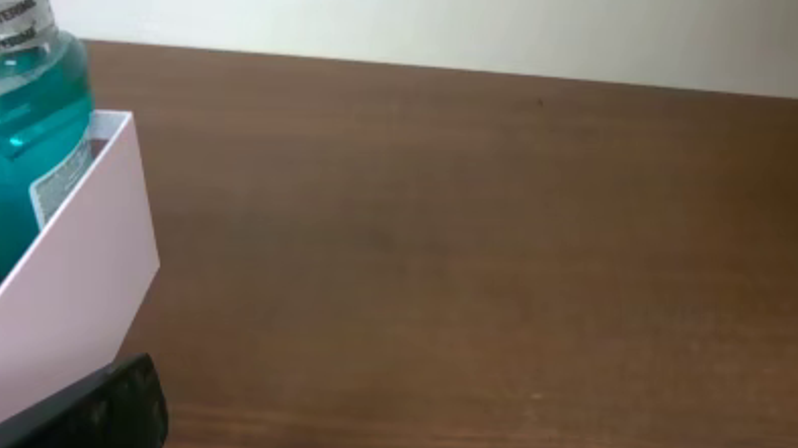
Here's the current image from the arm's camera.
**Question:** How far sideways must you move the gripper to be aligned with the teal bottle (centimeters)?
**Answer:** Left 16.7 cm

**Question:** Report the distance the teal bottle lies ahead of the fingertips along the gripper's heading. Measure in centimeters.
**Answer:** 14.4 cm

